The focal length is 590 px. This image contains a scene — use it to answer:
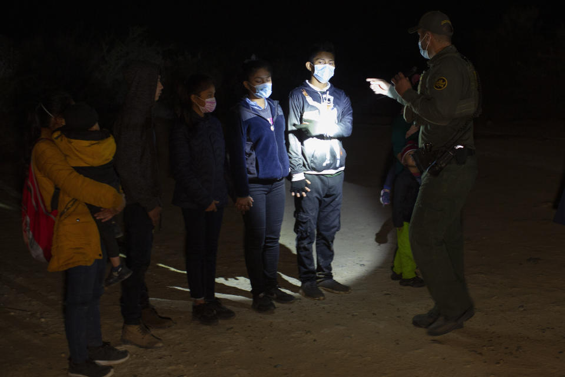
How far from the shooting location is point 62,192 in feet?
11.7

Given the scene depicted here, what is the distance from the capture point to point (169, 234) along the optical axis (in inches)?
308

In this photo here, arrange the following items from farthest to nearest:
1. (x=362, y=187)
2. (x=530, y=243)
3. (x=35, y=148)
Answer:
(x=362, y=187) → (x=530, y=243) → (x=35, y=148)

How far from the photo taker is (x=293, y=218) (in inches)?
337

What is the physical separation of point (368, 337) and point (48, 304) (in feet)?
8.84

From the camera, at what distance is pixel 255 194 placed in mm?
4809

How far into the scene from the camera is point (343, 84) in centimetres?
3656

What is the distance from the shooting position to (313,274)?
529cm

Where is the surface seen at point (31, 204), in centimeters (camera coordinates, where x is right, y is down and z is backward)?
(-153, 9, -360)

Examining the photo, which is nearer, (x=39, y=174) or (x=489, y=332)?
(x=39, y=174)

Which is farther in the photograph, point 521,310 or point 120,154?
point 521,310

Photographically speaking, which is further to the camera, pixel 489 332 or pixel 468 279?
pixel 468 279

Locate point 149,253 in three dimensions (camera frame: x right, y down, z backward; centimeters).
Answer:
(-92, 45, -408)

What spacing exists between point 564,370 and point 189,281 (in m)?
2.66

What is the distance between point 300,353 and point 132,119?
1923 mm

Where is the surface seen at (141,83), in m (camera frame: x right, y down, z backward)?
(-0.95, -0.70, -3.98)

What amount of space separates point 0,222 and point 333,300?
5196 mm

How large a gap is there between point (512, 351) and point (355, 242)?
3384 millimetres

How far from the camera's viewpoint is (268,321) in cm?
459

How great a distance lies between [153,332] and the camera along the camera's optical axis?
4316 millimetres

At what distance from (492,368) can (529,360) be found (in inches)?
11.5

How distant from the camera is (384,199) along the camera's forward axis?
5727 mm

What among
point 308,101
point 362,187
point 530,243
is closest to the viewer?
point 308,101
